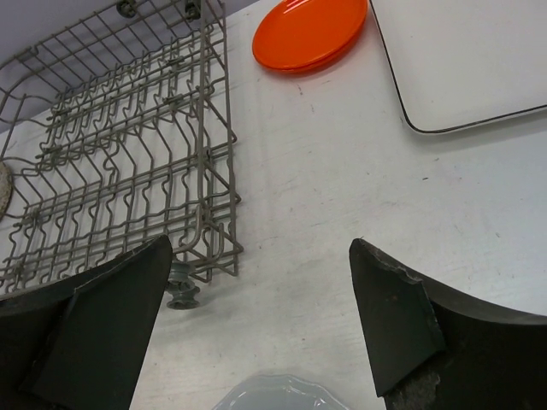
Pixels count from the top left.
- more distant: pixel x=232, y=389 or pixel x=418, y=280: pixel x=232, y=389
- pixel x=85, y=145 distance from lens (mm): 489
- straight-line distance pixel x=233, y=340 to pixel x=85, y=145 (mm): 373
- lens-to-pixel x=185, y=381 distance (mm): 301
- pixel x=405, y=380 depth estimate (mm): 89
